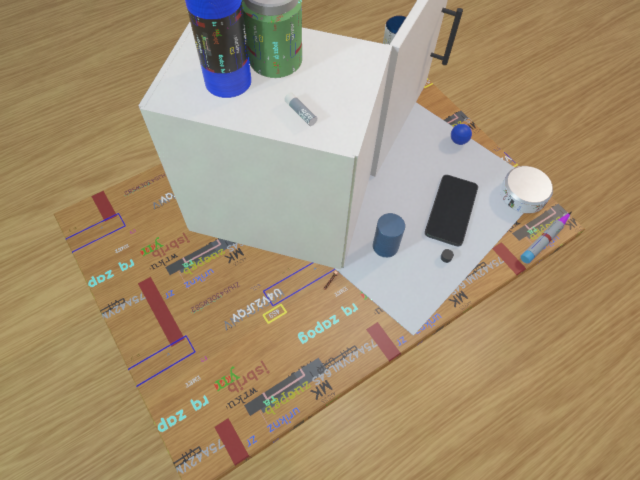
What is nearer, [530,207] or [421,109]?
[530,207]

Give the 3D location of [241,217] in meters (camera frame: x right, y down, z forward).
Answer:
(-0.122, -0.035, 0.805)

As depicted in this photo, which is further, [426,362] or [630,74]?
[630,74]

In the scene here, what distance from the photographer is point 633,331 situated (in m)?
1.644

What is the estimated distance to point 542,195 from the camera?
904 millimetres

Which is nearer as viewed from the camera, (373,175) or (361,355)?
(361,355)

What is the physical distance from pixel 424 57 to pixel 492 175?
0.250m

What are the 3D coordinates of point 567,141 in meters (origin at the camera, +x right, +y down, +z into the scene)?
(0.971, -0.386, 2.026)

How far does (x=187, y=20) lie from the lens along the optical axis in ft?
7.666

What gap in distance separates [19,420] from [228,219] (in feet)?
3.661

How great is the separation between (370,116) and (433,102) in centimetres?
46.8

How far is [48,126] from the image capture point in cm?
201.7

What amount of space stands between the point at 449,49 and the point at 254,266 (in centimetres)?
53.1

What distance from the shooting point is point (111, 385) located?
153.2 cm

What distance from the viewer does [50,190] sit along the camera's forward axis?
1.870 m

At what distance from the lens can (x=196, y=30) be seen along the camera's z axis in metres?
0.571

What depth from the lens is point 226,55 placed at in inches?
23.34
